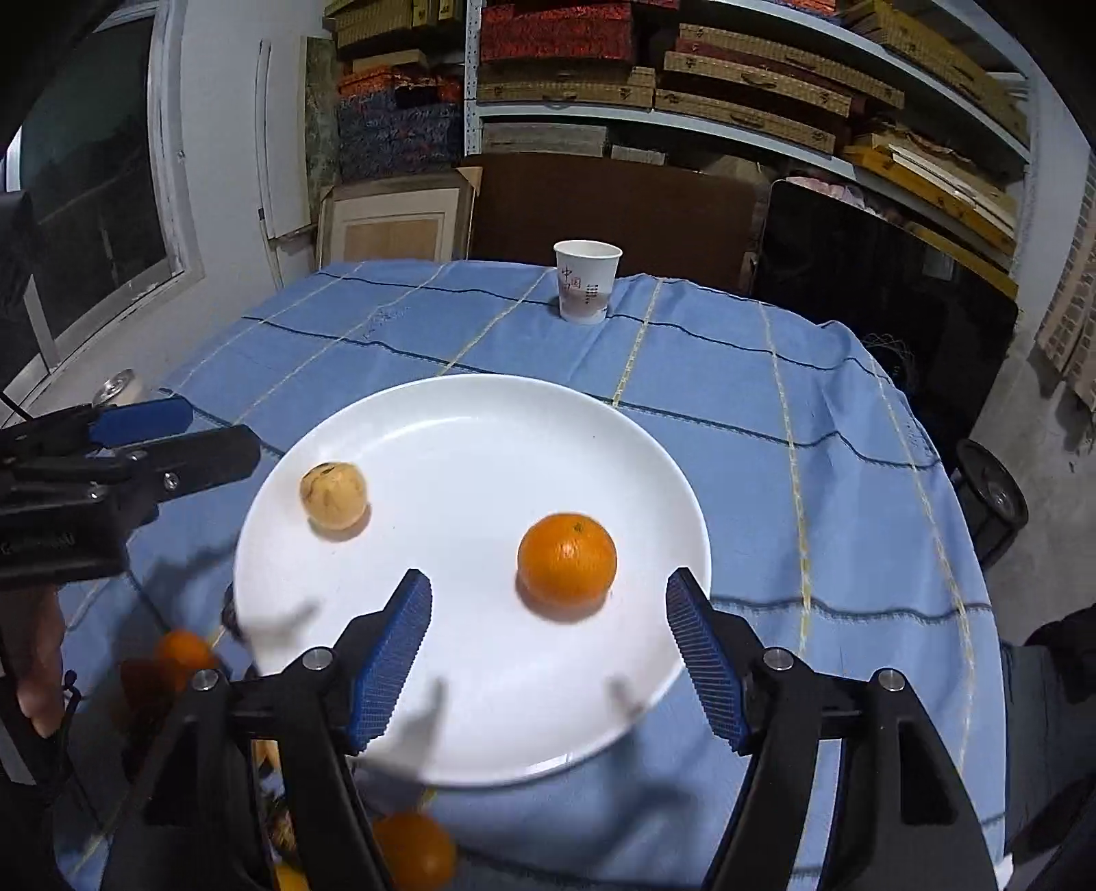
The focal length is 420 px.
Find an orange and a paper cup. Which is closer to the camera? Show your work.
Orange: at (566, 560), depth ≈ 18.3 cm
Paper cup: at (585, 279), depth ≈ 40.8 cm
Depths: 18.3 < 40.8
Closer: orange
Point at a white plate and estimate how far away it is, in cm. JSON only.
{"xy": [479, 727], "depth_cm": 15.8}
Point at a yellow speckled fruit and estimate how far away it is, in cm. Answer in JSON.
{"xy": [333, 495], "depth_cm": 20.5}
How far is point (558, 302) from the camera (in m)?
0.487
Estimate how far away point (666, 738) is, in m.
0.162
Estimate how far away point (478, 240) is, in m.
1.187
